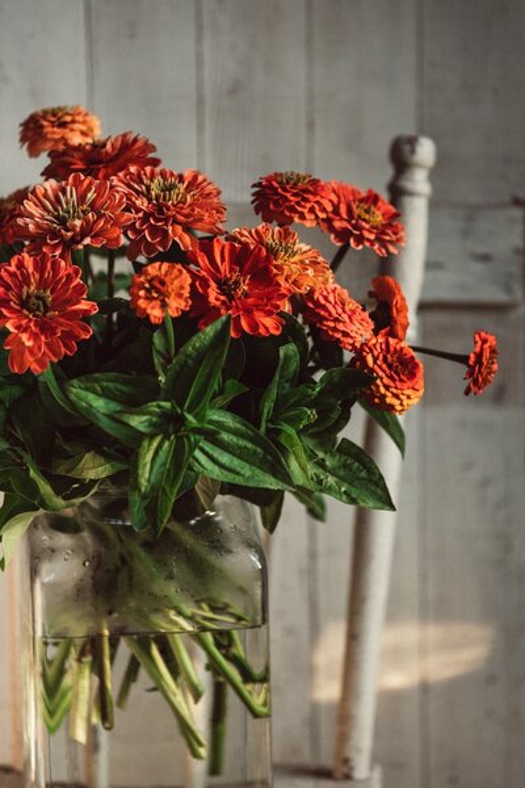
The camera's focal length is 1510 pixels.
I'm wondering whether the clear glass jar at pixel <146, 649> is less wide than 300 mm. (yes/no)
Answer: Yes.
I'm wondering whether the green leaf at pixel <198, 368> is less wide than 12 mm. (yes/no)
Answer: No.
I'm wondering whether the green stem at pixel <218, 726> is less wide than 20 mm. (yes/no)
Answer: Yes.
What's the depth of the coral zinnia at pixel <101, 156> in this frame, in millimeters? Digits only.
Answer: 942
